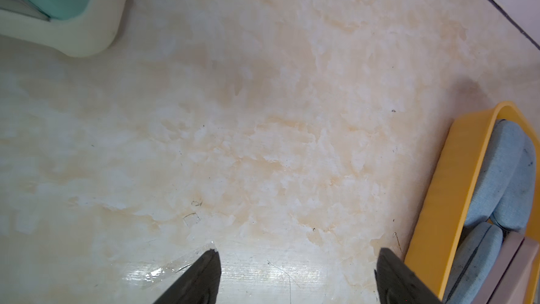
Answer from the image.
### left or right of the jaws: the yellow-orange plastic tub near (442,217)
Right.

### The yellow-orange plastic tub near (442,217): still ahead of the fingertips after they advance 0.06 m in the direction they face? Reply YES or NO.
YES.

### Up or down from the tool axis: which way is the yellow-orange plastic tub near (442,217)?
Down.

